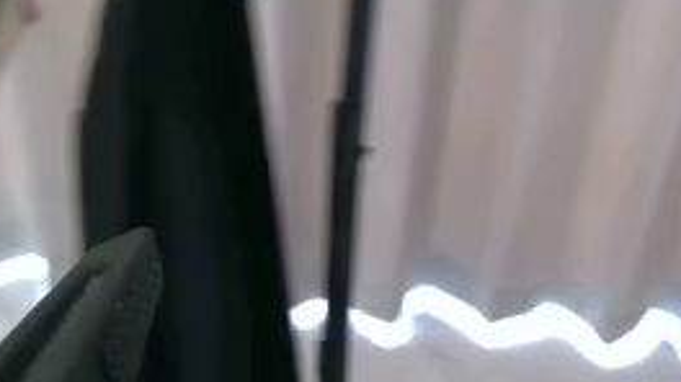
Distance between the surface at 6,117 and the surface at 220,228 please
Measure in feet. Round it. approx 3 ft
In terms of distance from the camera, does the surface at 315,238 exceed the surface at 220,228? yes
What is the direct line distance between the surface at 390,349 and the surface at 308,187 in feet? Round it. I'd say 1 ft.
For the log: distance between the surface at 646,352 and the surface at 315,238 in feet? Round it. My estimate is 2 ft.
Depth estimate for the surface at 594,68, please. Measure in feet. Round it. 4 ft, roughly.
Looking at this photo, what's the depth of the surface at 308,187 in feet? Round it. Looks like 4 ft.
